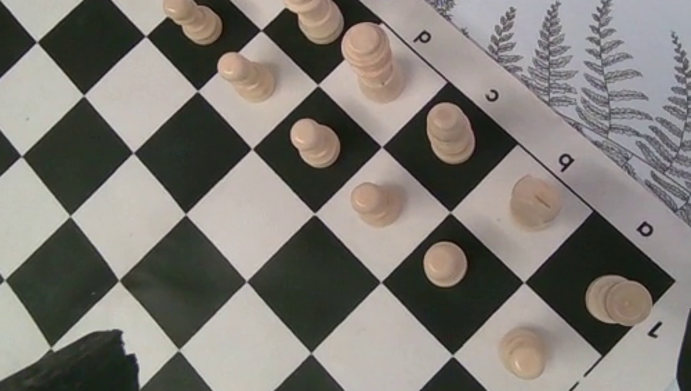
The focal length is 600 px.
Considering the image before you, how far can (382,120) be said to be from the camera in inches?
9.24

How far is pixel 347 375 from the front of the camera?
0.224 metres

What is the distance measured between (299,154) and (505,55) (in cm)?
9.1

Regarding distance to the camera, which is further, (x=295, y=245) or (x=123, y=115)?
(x=123, y=115)

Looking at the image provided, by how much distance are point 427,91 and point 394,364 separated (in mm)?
104

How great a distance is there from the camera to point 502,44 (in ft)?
0.751

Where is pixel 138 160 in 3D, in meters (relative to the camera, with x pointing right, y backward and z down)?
(-0.085, -0.256, -0.015)

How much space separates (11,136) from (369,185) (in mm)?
169

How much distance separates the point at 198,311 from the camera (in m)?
0.241

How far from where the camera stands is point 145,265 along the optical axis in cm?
24.9

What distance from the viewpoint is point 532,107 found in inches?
8.71

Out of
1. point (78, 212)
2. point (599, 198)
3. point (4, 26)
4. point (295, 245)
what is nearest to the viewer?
point (599, 198)

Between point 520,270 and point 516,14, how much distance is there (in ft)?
0.333

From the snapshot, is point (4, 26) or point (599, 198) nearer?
point (599, 198)

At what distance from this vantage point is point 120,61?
266 mm

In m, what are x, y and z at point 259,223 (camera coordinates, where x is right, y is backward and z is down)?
(-0.033, -0.240, 0.010)

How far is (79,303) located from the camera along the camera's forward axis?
9.95 inches

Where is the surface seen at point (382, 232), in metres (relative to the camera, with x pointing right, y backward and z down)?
(0.015, -0.229, 0.014)

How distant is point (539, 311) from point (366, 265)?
66mm

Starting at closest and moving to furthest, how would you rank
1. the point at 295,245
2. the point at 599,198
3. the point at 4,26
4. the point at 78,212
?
the point at 599,198 → the point at 295,245 → the point at 78,212 → the point at 4,26

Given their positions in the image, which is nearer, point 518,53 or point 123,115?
point 518,53

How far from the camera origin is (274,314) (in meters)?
0.234

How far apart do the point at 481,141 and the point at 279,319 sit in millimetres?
103
